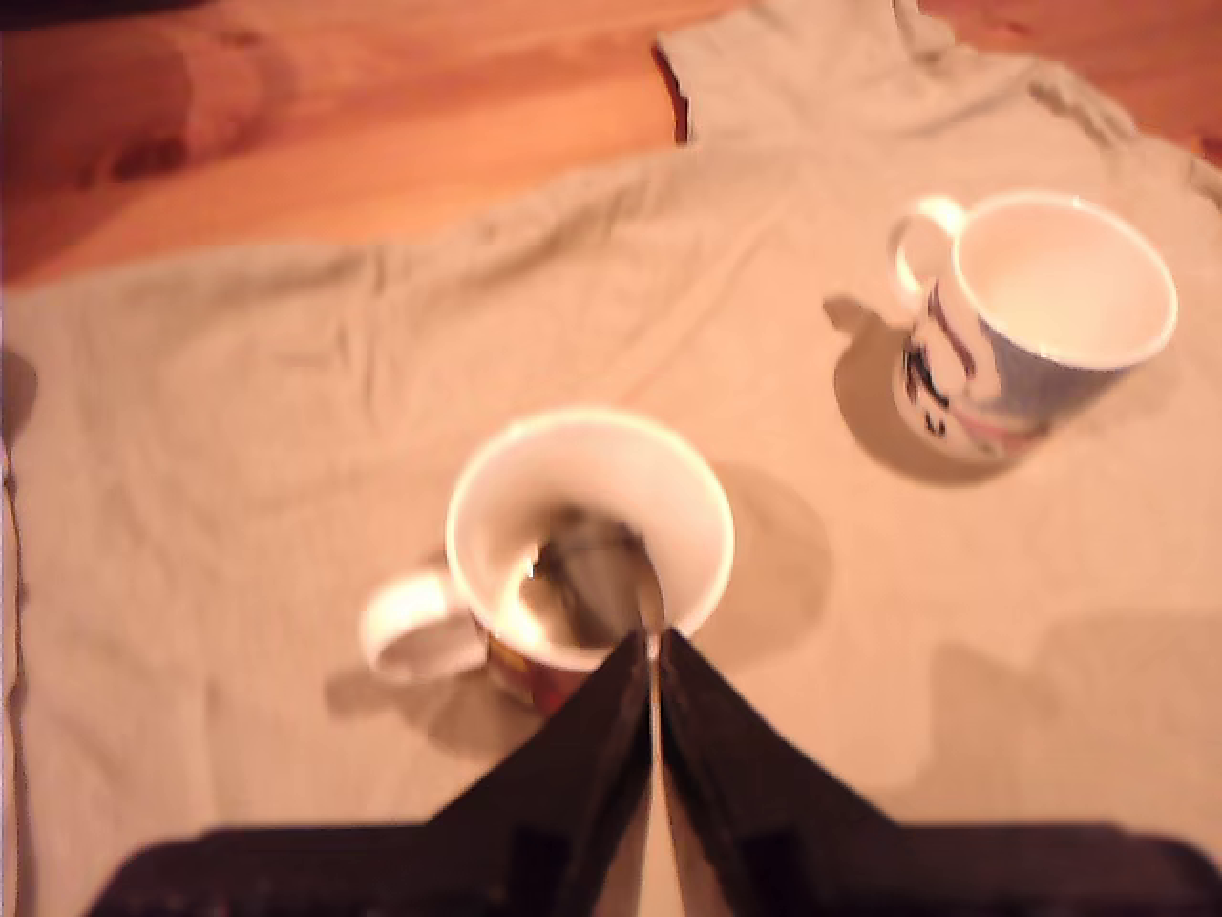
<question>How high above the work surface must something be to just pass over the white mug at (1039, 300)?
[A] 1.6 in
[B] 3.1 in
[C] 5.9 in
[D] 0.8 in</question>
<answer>B</answer>
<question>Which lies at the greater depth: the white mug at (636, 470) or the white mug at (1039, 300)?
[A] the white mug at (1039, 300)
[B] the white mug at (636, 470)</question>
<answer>A</answer>
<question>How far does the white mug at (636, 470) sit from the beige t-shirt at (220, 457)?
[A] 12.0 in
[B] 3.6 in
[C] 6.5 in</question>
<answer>C</answer>
